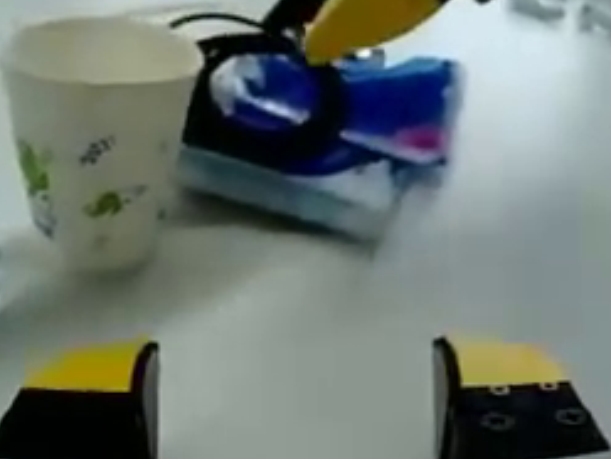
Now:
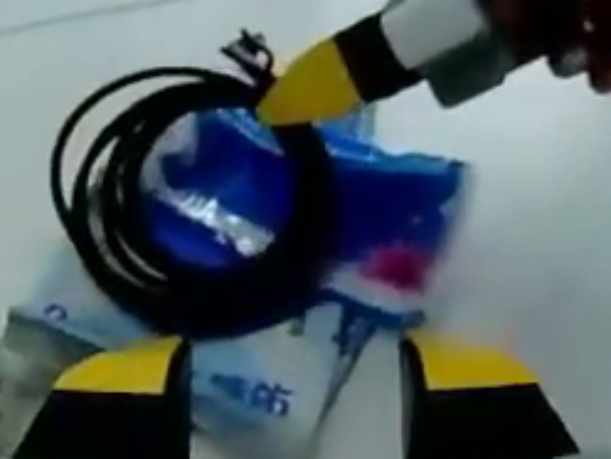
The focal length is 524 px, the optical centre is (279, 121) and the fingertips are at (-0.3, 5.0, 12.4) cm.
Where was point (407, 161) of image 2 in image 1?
[408, 66]
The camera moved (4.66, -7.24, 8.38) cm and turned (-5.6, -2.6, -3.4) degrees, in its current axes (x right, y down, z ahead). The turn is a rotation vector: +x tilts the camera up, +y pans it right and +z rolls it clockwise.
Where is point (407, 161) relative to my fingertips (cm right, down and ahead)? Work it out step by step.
In image 1: (408, 66)
Lens distortion: small
Without the rotation = (408, 66) rotated by (5.6, 2.6, 3.4) degrees = (440, 21)
Parallax in y = 21 - 161 = -140 px
Pixels from centre = 21 - 121 = -100 px
Depth = (focal length · move down - pixels from centre · move ahead) / parallax = (524 · (-7.24) - (-100) · 8.38) / (-140) = (-3793.76 - (-838)) / (-140) = -2955.76 / (-140) = 21.1 cm
Right of the camera = (x - centre x) · depth / focal length = (407 - 279) · 21.1 / 524 = 5.2 cm
Down from the camera = (y - centre y) · depth / focal length = (161 - 121) · 21.1 / 524 = 1.6 cm
From the fingertips = (right, down, depth) - fingertips = (5.2, 1.6, 21.1) - (-0.3, 5.0, 12.4) = (5.5, -3.4, 8.7) cm
Would the fingertips close on that exact spot? no
